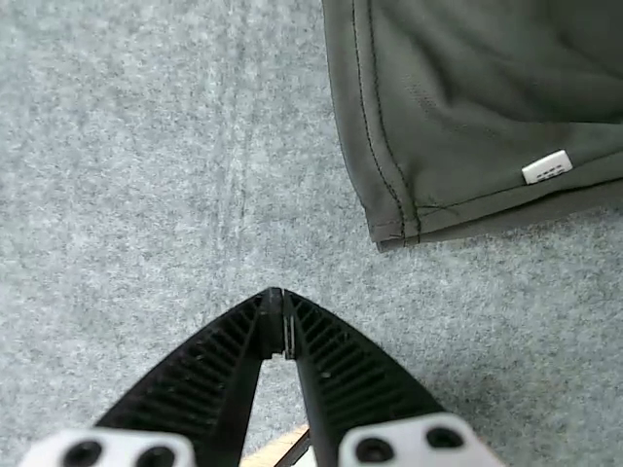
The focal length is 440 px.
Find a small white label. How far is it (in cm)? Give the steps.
Position in the image: (545, 168)
Edges: (524, 176), (569, 158)
Apparent size = √((569 − 524)² + (176 − 158)²) = 48 px
Real size ≈ 2.0 cm
Distance from the camera = focal length × real size ÷ apparent size = 440 × 2.0 ÷ 48 = 18.3 cm
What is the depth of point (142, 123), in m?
0.195
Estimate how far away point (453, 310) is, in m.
0.209
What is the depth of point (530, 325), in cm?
20.8
